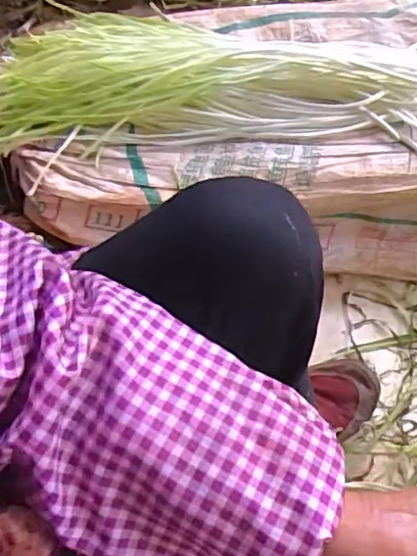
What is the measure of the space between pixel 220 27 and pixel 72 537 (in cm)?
74.0

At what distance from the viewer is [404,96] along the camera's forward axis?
2.270ft

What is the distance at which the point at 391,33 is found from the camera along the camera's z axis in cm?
78.0

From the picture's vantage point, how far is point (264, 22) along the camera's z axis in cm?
82.8

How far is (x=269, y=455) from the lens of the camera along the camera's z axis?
11.11 inches

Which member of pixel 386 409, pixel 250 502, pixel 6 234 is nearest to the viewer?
pixel 250 502

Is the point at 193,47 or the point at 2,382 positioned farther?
the point at 193,47

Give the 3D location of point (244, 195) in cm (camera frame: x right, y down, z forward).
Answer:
(2.1, -4.9, 34.6)

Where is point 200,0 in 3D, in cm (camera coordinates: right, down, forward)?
(-1.6, -50.1, 103.7)

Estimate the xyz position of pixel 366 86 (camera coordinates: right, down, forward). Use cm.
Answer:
(19.7, -24.0, 70.6)

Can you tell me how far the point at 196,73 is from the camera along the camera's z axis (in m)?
0.732

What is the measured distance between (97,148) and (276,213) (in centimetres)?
45.8

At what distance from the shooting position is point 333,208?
2.289 ft

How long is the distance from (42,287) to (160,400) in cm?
8.1

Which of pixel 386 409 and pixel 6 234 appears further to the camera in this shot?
pixel 386 409

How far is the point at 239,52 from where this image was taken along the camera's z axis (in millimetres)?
728

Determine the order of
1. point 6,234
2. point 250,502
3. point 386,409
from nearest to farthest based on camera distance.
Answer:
point 250,502 < point 6,234 < point 386,409

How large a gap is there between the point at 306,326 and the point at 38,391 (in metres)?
0.153

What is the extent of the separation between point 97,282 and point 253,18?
2.111 ft

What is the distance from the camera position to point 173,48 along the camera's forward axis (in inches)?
29.49

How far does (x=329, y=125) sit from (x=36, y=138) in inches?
14.40

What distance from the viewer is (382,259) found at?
0.754m

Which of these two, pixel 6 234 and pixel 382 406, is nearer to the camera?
pixel 6 234
